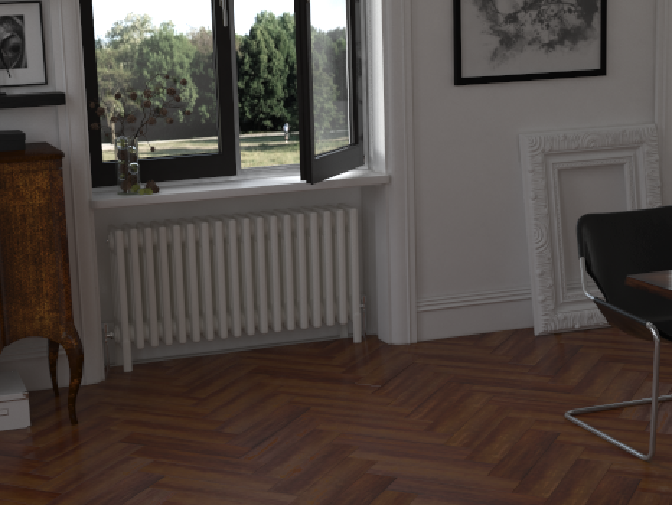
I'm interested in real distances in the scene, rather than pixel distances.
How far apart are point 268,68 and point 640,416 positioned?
5.06m

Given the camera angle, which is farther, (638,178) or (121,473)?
(638,178)

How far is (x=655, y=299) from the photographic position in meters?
5.43

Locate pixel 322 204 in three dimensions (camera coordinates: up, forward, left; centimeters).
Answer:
(26, 692, 8)

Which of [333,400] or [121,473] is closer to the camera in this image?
[121,473]

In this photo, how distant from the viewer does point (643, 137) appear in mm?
7047

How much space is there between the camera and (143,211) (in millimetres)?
6566

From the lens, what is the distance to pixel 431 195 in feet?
22.1

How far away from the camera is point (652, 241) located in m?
5.49

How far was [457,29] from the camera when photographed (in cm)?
659

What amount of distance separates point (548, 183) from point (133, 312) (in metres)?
2.30

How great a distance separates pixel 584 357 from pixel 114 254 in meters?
2.40

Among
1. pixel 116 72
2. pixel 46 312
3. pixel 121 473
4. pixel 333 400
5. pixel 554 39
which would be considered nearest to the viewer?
pixel 121 473

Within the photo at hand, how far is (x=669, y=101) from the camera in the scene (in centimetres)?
712

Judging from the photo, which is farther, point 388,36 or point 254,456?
point 388,36

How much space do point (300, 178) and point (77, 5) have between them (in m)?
1.33

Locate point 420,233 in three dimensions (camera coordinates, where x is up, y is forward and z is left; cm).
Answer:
(10, 674, -44)

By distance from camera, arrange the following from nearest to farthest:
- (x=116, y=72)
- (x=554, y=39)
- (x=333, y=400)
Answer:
(x=333, y=400) → (x=116, y=72) → (x=554, y=39)

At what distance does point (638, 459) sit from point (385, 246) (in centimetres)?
208

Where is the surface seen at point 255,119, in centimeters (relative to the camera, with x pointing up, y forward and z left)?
(102, 980, 62)

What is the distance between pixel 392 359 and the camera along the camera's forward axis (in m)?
6.48

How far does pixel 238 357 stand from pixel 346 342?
607 millimetres

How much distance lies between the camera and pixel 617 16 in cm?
695
